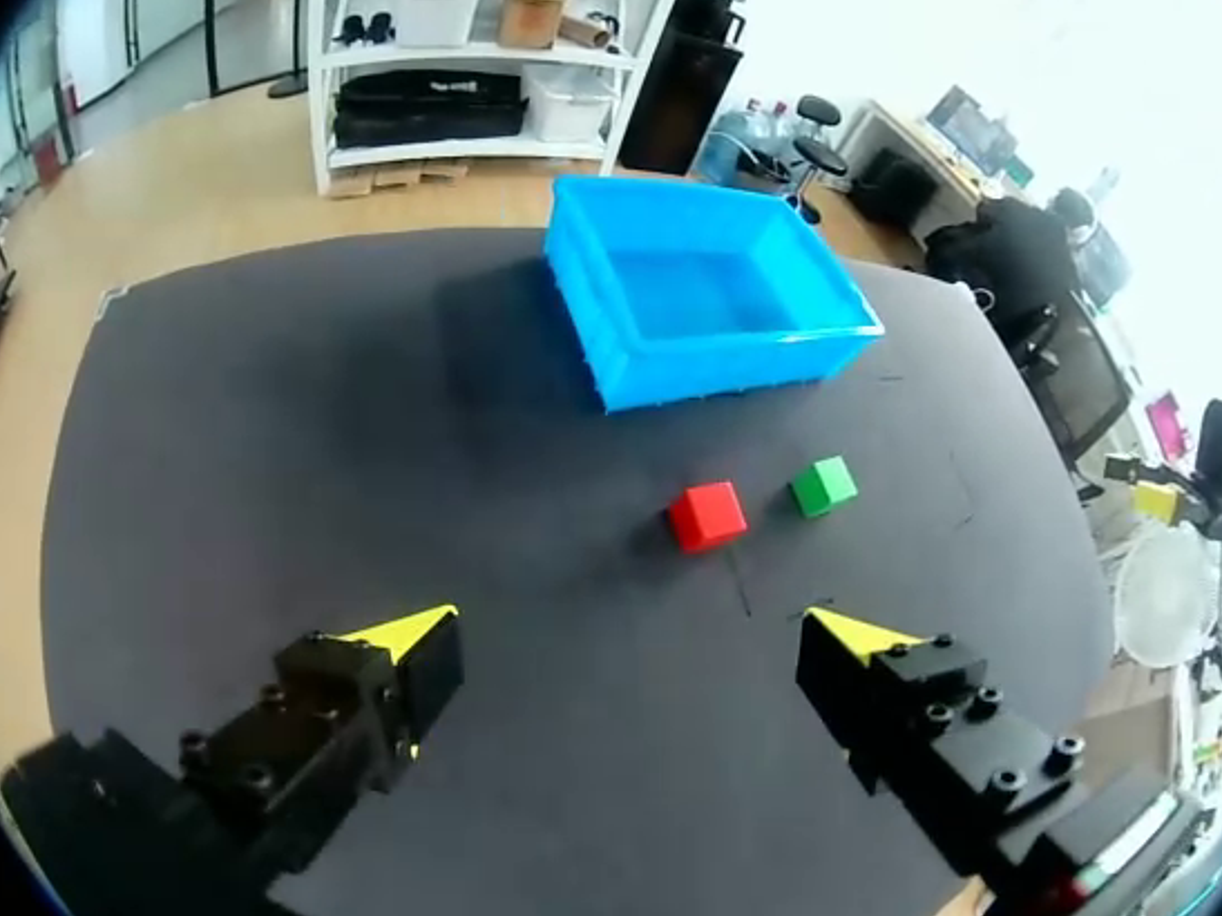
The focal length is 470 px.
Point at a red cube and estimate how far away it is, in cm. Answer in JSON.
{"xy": [704, 517], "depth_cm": 24.8}
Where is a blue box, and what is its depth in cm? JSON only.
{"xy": [700, 289], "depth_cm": 37.9}
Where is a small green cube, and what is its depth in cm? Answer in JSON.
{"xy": [823, 488], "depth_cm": 28.7}
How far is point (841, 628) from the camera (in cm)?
8.4
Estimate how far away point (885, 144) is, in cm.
207.2
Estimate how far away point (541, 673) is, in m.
0.21
